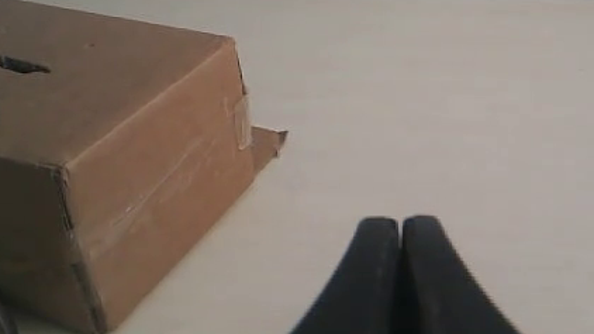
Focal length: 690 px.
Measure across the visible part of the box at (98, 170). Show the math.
Physical size: about 17.3 cm
Edges: (71, 330), (125, 18)
Size in the image = sqrt((125 - 71)^2 + (330 - 18)^2) = 317 px
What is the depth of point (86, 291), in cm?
32.7
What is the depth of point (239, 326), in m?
0.35
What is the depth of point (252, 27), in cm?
64.3
